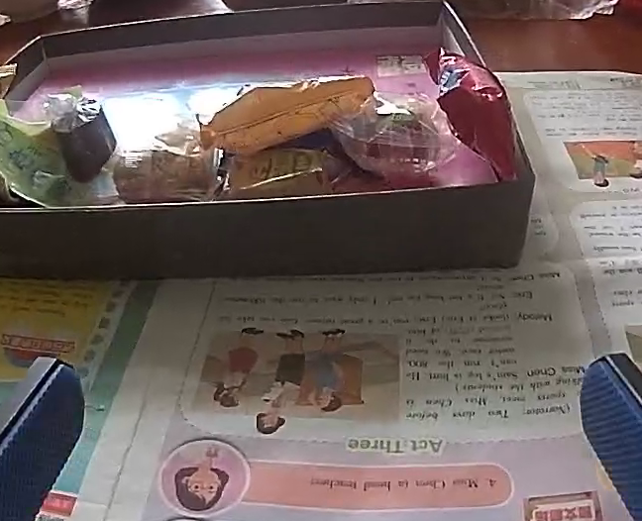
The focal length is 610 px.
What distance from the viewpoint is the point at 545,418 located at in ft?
0.592

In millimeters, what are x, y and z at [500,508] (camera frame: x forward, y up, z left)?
(159, -72, -50)

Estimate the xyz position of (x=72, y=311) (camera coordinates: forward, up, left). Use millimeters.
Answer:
(232, -23, 100)

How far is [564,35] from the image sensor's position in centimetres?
42.6

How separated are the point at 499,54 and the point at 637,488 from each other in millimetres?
371

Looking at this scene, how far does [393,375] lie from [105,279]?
0.416 feet

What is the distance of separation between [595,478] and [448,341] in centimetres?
7.2

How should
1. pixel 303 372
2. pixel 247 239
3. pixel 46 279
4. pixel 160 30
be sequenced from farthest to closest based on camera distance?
pixel 160 30, pixel 46 279, pixel 247 239, pixel 303 372

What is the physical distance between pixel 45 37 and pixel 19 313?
26.2 centimetres

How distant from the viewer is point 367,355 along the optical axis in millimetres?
207

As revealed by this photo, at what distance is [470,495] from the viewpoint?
163 mm

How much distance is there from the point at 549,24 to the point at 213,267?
1.192 feet

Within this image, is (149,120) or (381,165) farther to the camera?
(149,120)

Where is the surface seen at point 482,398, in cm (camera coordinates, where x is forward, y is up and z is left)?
(18.9, -4.6, -5.2)

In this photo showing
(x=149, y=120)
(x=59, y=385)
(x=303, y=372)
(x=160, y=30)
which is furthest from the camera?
(x=160, y=30)

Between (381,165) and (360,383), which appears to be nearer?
(360,383)

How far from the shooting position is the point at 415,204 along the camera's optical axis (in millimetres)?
212

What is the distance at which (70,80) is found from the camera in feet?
1.276

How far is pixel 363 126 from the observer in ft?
0.786

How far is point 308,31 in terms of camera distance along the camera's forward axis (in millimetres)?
393

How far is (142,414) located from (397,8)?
0.311m

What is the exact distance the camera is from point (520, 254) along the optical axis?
233 mm

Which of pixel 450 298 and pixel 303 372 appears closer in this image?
pixel 303 372
